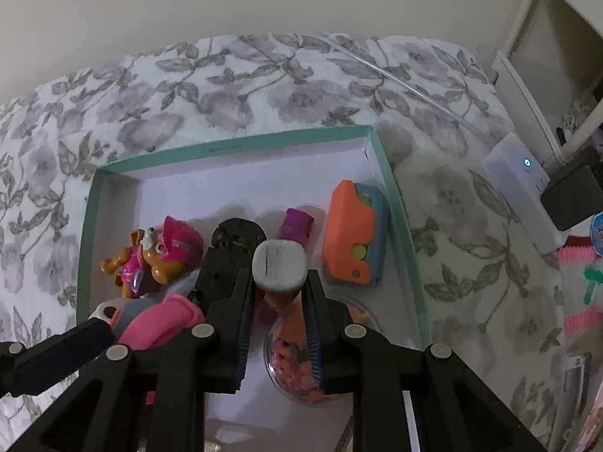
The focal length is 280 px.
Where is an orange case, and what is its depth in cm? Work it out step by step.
Position in the image: (350, 220)
Edges: (325, 230), (373, 233)
Apparent size = √((373 − 325)² + (233 − 230)²) = 48 px
Physical size ≈ 3.2 cm
Distance from the camera = focal length × physical size / apparent size = 280 × 3.2 / 48 = 18.7 cm
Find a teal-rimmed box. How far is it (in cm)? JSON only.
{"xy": [258, 143], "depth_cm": 21.0}
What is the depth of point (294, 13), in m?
0.298
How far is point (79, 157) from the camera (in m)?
0.246
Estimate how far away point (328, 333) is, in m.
0.078
